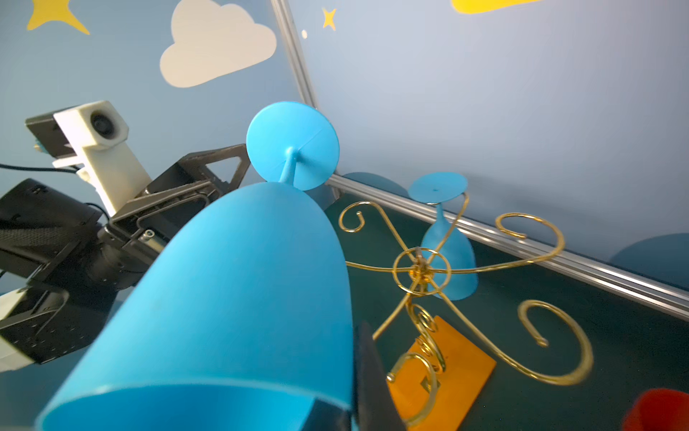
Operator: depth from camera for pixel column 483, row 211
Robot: 59 centimetres
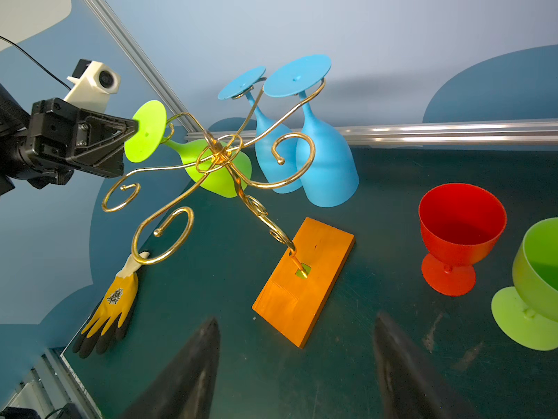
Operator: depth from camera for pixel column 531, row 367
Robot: 29 centimetres
